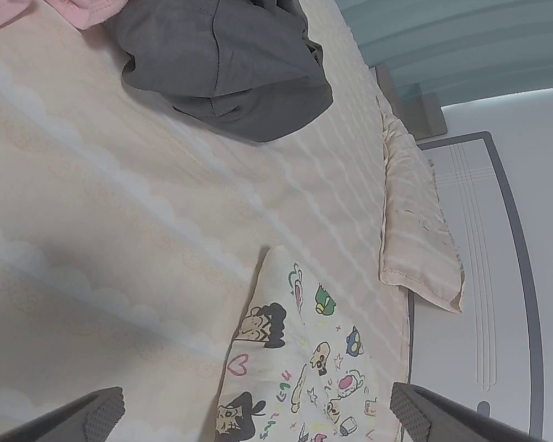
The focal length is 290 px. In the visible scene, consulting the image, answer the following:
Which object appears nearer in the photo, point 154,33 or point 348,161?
point 154,33

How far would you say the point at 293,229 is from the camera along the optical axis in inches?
14.00

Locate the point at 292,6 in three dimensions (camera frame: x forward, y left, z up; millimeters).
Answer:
(334, -24, 284)

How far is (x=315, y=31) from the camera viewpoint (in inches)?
24.01

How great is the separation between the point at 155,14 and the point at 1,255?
17.0cm

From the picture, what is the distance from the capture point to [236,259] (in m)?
0.262

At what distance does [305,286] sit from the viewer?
0.985 feet

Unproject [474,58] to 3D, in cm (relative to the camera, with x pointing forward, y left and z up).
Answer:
(123.6, -103.6, 86.9)

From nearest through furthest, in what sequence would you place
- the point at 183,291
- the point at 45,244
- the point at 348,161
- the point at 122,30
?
the point at 45,244 < the point at 122,30 < the point at 183,291 < the point at 348,161

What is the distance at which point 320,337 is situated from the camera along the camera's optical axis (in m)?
0.334

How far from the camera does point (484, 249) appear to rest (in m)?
0.921

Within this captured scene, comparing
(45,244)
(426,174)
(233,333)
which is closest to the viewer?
(45,244)

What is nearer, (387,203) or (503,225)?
(387,203)

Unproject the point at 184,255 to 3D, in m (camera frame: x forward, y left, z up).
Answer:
(0.213, 0.071, -0.026)

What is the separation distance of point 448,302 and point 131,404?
38.58 inches

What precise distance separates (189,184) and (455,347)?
96.6cm

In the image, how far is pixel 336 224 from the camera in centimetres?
48.0

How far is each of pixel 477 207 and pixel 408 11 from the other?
0.942m

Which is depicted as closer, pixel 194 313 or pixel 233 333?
pixel 194 313

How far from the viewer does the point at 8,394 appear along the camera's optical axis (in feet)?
0.303

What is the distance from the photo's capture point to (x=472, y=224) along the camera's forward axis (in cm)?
100.0

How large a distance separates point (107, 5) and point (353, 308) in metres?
0.521

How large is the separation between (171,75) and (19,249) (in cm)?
14.2
